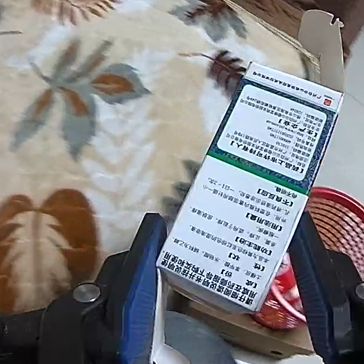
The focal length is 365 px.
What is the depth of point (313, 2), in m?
0.607
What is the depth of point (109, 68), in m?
0.392
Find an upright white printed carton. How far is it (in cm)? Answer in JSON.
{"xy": [260, 184], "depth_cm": 10.6}
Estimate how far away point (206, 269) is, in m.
0.099
